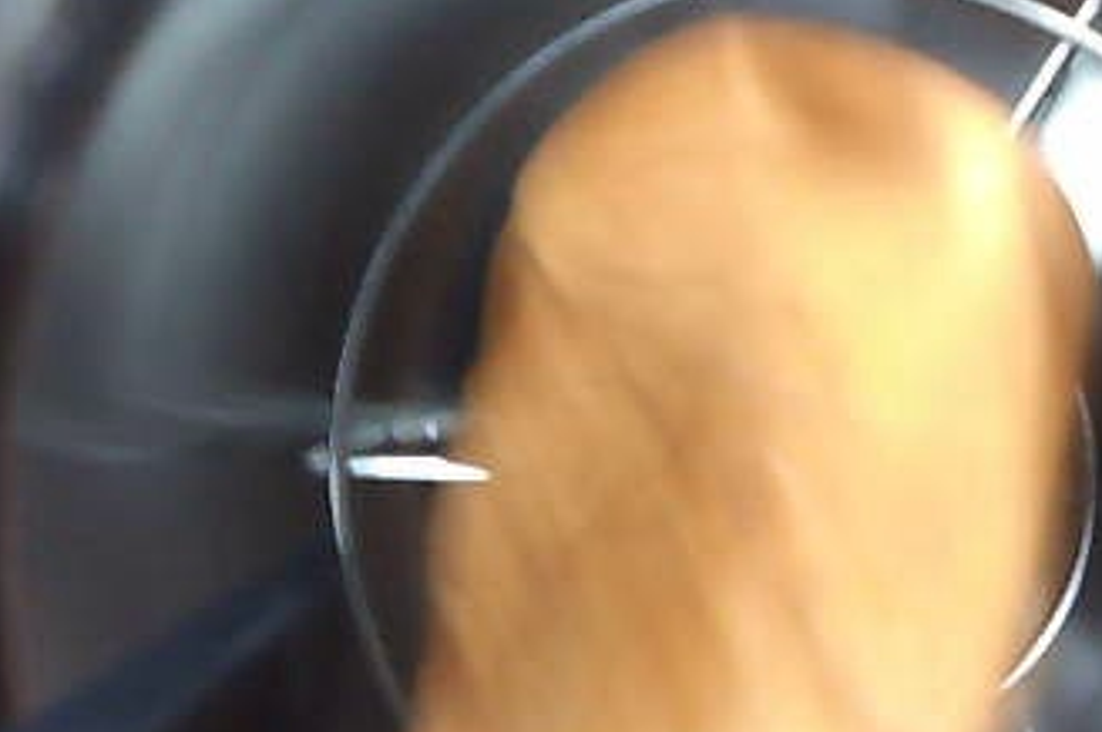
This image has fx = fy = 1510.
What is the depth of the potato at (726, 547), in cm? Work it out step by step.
Real size ≈ 4.7 cm
Opposite edges: (436, 496), (1041, 604)
Apparent size = √((1041 - 436)² + (604 - 496)²) = 615 px
Depth = focal length × real size / apparent size = 1510 × 4.7 / 615 = 11.5 cm
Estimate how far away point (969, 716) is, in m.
0.11
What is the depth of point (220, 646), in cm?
10.2
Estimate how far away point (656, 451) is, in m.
0.11
